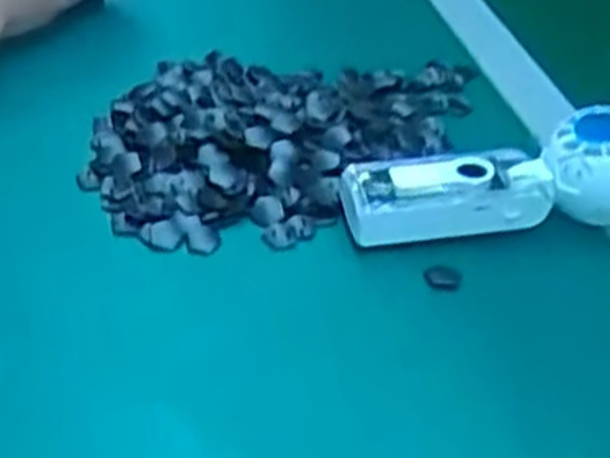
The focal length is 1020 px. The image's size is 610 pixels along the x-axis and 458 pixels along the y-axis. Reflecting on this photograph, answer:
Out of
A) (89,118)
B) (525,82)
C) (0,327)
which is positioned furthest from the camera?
(525,82)

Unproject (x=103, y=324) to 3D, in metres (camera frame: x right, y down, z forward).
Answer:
(-0.111, 0.053, 0.560)

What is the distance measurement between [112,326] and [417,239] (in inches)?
6.87

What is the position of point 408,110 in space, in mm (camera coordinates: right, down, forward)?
(64, -74, 648)

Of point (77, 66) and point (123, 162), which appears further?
point (77, 66)

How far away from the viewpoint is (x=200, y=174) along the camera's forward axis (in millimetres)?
582

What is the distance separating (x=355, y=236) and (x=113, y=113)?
0.192 m

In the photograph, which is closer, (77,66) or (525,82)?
(77,66)

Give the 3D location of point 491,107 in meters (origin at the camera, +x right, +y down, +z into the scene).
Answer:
(0.123, -0.081, 0.687)

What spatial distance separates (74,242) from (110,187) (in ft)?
0.140

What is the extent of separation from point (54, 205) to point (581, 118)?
29.6 cm

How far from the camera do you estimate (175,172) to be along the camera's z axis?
0.580 m

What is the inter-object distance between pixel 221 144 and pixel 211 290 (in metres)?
0.090

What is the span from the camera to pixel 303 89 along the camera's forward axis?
2.126 feet

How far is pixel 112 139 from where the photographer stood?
1.995ft

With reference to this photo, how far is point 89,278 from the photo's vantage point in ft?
1.830

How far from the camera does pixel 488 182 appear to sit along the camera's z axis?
0.558 meters

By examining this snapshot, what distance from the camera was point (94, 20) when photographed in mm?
734

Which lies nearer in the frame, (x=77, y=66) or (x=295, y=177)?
(x=295, y=177)

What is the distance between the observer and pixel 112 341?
561 mm

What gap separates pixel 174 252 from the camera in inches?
21.95

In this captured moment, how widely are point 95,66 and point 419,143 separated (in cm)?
22.3

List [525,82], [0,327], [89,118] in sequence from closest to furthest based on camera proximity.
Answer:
[0,327]
[89,118]
[525,82]
